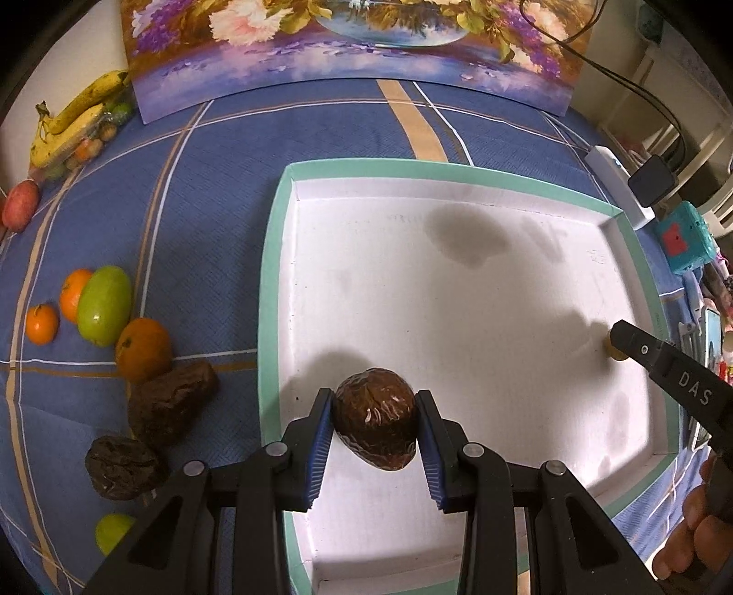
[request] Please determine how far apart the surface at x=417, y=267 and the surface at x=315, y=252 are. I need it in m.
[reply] 0.057 metres
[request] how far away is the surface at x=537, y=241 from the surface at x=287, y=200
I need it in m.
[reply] 0.168 metres
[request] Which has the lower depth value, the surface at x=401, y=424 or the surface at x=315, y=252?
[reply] the surface at x=401, y=424
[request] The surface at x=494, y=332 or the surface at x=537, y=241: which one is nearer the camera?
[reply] the surface at x=494, y=332
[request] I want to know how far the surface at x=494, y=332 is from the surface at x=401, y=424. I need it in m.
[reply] 0.080 metres
